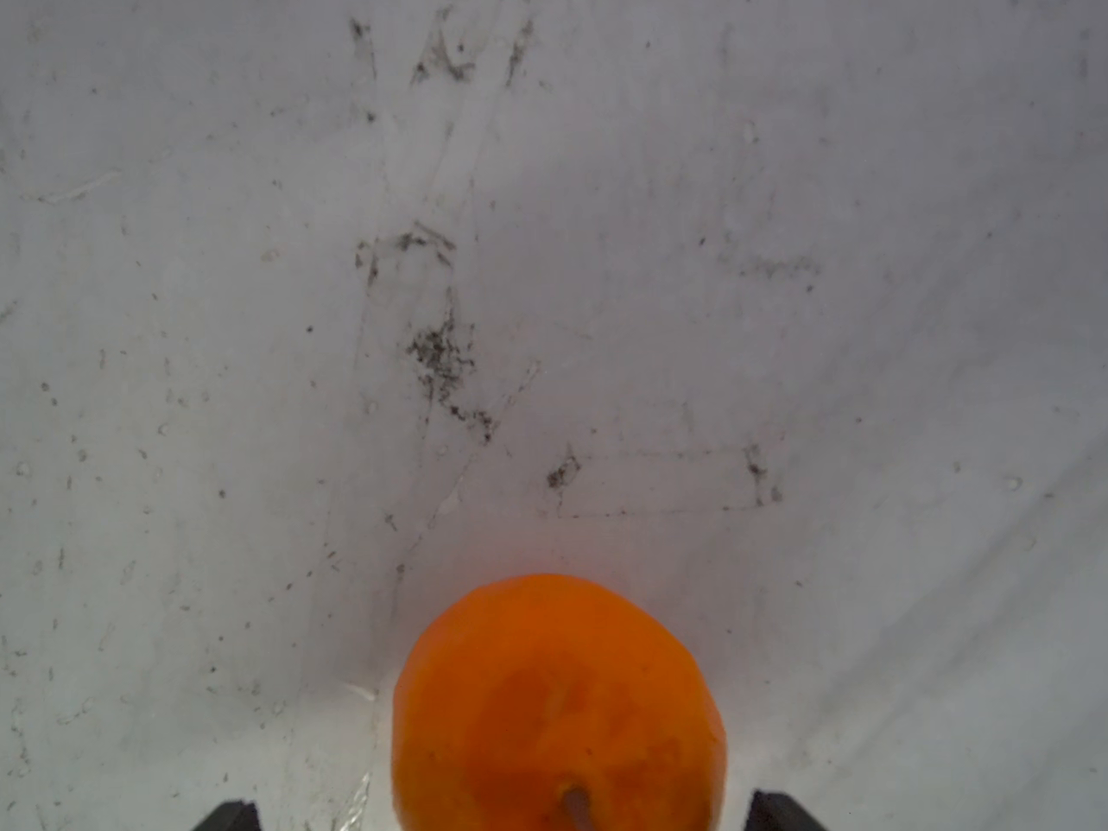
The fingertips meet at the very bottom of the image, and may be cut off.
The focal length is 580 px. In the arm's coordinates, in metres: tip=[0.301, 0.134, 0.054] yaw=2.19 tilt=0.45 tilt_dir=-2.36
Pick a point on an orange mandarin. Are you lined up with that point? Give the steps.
Orange mandarin: pixel (560, 757)
Going straight down, the gripper lands at: (491, 826)
Error right in the picture ≈ 0.010 m
Error up in the picture ≈ 0.011 m
Picture right, in the arm's axes = (cos(yaw), sin(yaw)) = (cos(2.19), sin(2.19)) = (-0.580, 0.814)
Picture up, in the arm's axes = (-sin(yaw), cos(yaw)) = (-0.814, -0.580)
Move = error right · picture right + error up · picture up = 0.010 · (-0.580, 0.814) + 0.011 · (-0.814, -0.580) = (-0.015, 0.002) m
New position = tip + move = (0.301, 0.134) + (-0.015, 0.002) = (0.286, 0.136) m
Distance to move = √((-0.015)² + 0.002²) = 0.015 m
Lined up (within 0.02 m)? 0.015 < 0.02, so yes
